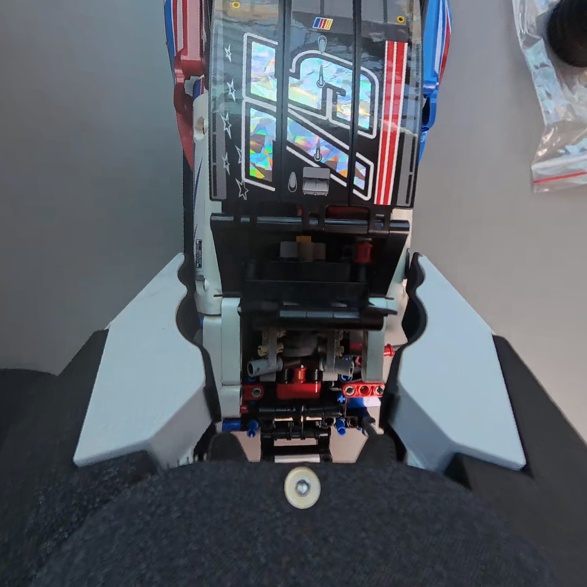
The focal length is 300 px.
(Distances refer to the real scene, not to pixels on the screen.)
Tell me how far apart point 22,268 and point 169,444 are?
16.5 centimetres

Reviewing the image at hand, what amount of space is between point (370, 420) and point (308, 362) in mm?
41

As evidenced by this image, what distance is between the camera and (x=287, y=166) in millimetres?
99

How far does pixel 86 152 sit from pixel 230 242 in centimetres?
11.6

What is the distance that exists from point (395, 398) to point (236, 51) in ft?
0.378

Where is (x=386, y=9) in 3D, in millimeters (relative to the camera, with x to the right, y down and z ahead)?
(32, -96, 95)

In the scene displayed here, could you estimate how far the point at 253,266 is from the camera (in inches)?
4.68

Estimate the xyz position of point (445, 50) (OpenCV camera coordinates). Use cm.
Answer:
(5.9, -9.5, 10.9)

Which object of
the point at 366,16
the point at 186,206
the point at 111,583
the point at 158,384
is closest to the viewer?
the point at 111,583

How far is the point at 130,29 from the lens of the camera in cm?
15.2

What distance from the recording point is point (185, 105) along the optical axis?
0.371ft

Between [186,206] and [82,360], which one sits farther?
[186,206]

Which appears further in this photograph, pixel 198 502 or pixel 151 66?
pixel 151 66

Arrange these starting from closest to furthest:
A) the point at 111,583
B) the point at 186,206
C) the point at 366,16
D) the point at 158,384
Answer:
the point at 111,583 → the point at 158,384 → the point at 366,16 → the point at 186,206

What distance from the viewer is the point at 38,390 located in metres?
0.166

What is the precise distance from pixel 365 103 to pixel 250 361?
4.38 inches

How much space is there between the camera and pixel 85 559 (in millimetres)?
45

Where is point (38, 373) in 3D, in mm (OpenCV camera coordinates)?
(-140, 43, 172)

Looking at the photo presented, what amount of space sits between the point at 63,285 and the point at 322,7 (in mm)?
180

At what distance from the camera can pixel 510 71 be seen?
16.2cm

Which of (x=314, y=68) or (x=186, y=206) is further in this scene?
(x=186, y=206)

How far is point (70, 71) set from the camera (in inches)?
6.05

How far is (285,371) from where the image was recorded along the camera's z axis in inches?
5.52
